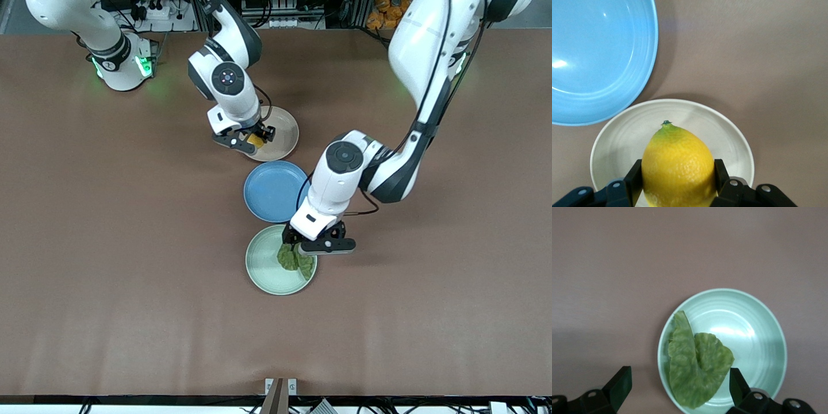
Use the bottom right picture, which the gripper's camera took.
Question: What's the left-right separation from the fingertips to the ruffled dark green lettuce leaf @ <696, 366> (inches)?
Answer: 0.7 inches right, approximately.

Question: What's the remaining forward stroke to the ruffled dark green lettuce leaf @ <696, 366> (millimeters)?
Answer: Around 59 millimeters forward.

